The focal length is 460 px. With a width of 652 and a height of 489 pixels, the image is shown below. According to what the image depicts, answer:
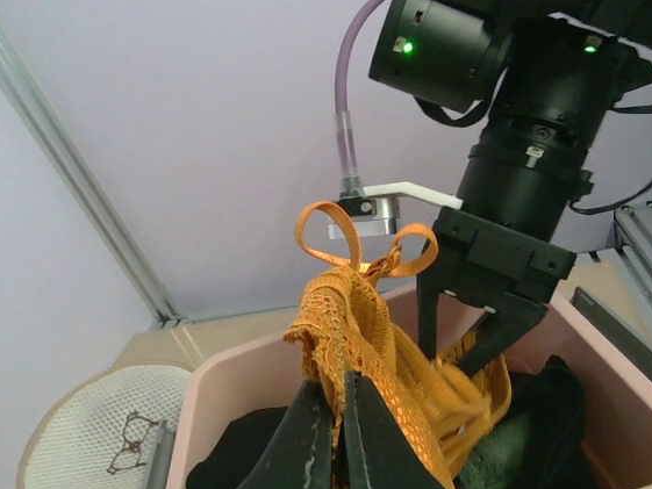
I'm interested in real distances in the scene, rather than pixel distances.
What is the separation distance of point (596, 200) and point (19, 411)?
0.78 m

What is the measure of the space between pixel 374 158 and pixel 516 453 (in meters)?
0.41

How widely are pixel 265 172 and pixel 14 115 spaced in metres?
0.35

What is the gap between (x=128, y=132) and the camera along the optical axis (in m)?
0.65

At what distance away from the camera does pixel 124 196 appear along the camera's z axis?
70.9 cm

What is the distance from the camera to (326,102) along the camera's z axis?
0.58m

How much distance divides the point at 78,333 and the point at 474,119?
24.85 inches

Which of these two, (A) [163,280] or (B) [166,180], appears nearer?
(B) [166,180]

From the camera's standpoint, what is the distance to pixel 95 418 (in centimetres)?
40.7

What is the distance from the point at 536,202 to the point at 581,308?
142mm

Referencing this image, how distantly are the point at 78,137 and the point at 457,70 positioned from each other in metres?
0.62

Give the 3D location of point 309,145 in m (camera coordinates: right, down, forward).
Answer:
(-0.022, -0.134, 0.617)

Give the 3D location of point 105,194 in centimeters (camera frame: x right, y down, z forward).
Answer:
(-34.6, -7.8, 71.1)

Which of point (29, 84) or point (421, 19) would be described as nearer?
point (421, 19)

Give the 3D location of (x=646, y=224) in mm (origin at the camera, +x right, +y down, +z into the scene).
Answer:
(400, -25, 556)

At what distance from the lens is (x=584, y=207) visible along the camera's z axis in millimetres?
603

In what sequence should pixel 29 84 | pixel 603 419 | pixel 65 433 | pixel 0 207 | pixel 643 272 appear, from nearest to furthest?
pixel 603 419, pixel 65 433, pixel 643 272, pixel 0 207, pixel 29 84

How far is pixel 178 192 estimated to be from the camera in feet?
2.26

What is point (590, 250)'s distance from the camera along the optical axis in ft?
2.07

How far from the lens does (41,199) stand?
0.63m

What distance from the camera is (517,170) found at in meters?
0.23

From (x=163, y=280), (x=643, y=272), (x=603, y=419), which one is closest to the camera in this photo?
(x=603, y=419)

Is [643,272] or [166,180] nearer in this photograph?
[643,272]
